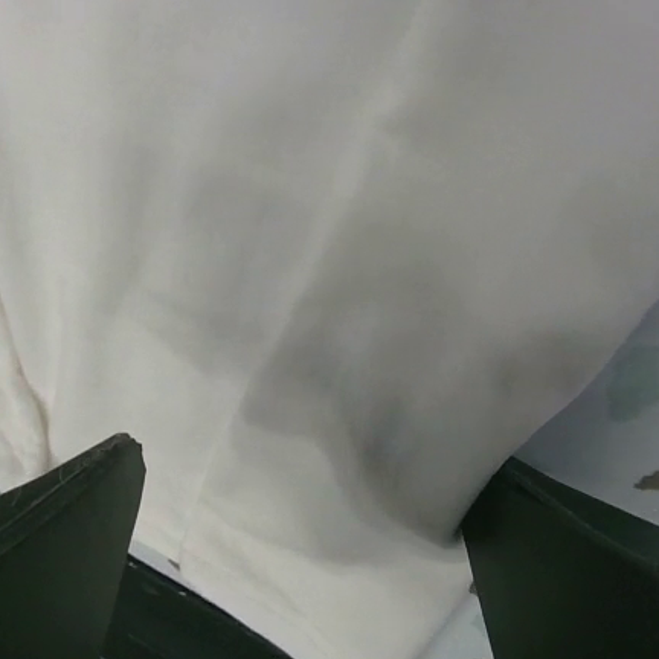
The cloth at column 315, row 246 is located 4.9 cm from the end effector's fingertips.
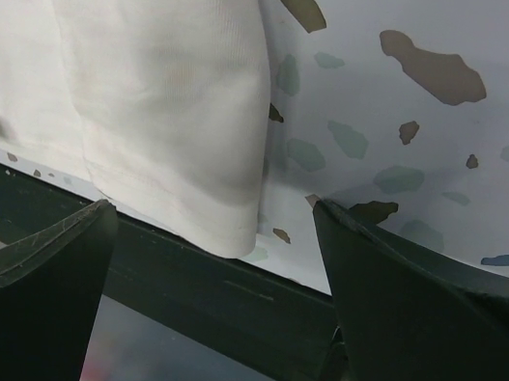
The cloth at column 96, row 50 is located 7.4 cm from the end effector's fingertips.
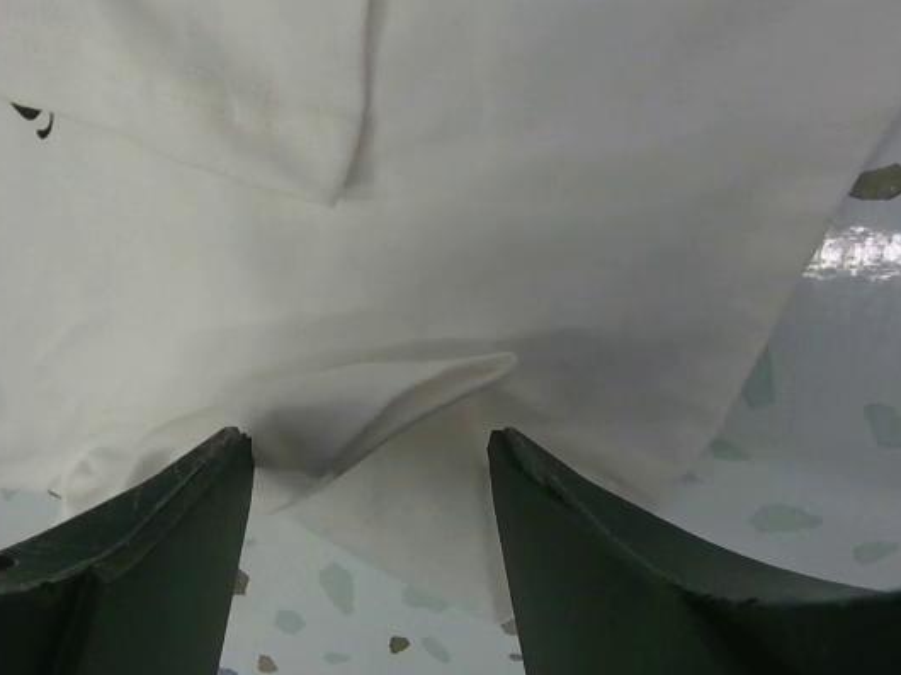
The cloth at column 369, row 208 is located 5.4 cm from the end effector's fingertips.
